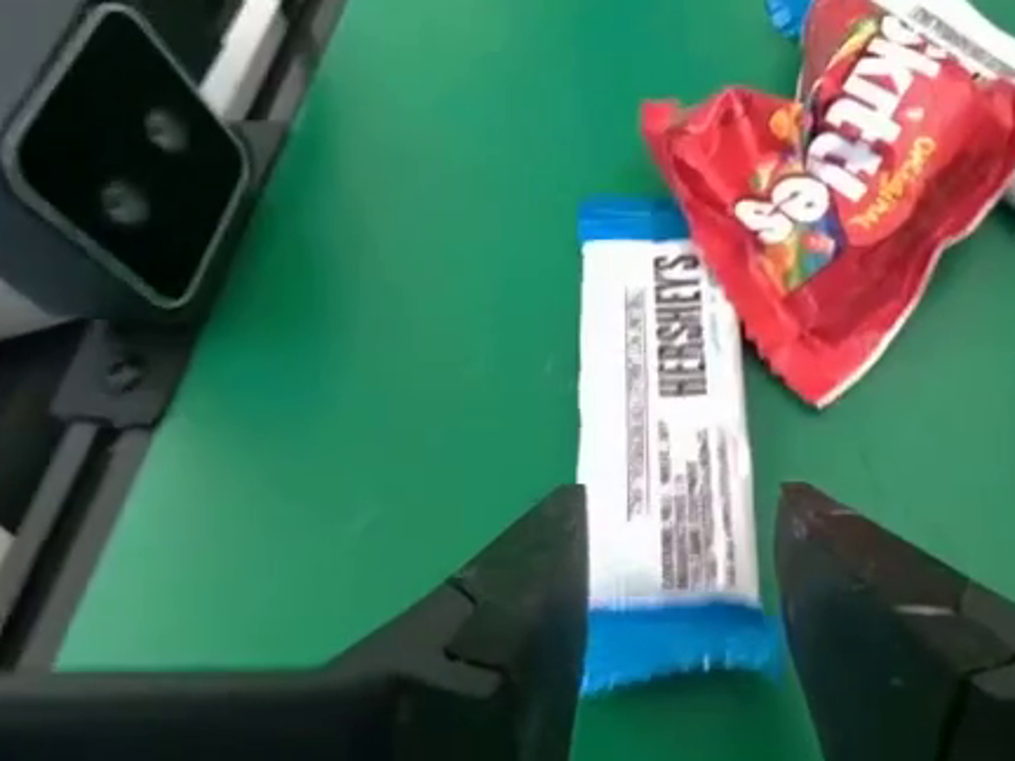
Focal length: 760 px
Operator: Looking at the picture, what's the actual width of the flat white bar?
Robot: 1.2 inches
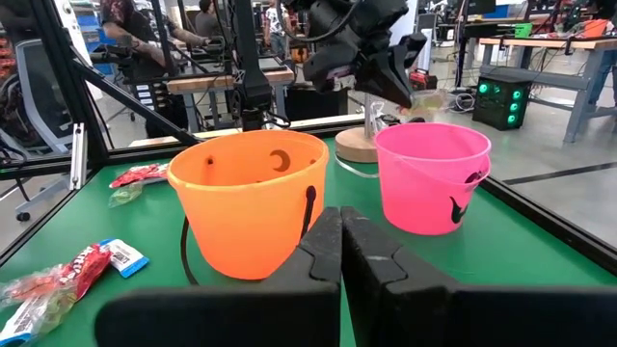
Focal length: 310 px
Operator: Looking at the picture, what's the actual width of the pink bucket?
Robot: 4.9 inches
